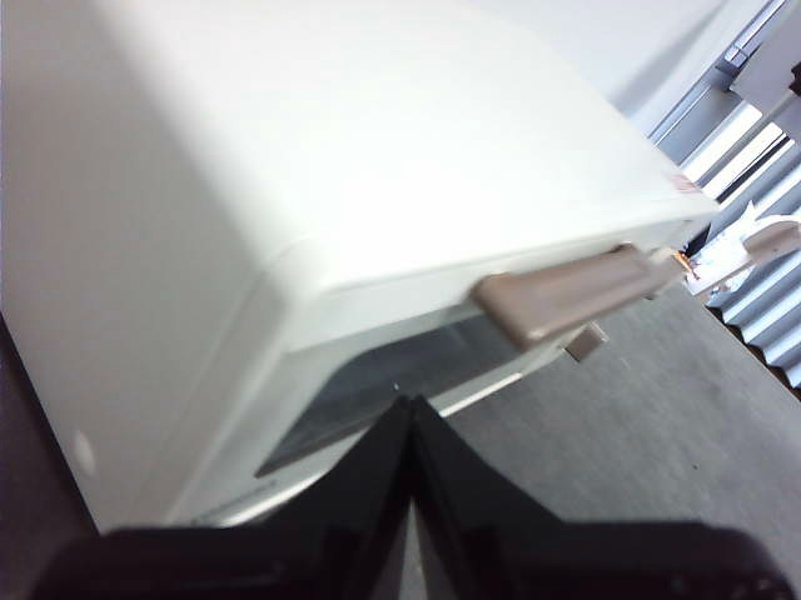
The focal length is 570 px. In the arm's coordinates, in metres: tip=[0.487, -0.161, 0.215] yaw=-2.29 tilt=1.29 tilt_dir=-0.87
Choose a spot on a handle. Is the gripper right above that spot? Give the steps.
Handle: pixel (570, 298)
Where the gripper would land: (414, 437)
Gap right in the image ≈ 0.068 m
Gap up in the image ≈ 0.090 m
Image right, in the arm's axes = (cos(yaw), sin(yaw)) = (cos(-2.29), sin(-2.29)) = (-0.659, -0.752)
Image up, in the arm's axes = (-sin(yaw), cos(yaw)) = (0.752, -0.659)
Move = gap right × image right + gap up × image up = 0.068 × (-0.659, -0.752) + 0.090 × (0.752, -0.659) = (0.023, -0.110) m
Target = tip + move = (0.487, -0.161) + (0.023, -0.110) = (0.510, -0.271) m
Length of the move = √(0.023² + (-0.110)²) = 0.112 m
Lined up (within 0.02 m)? 0.112 ≥ 0.02, so no
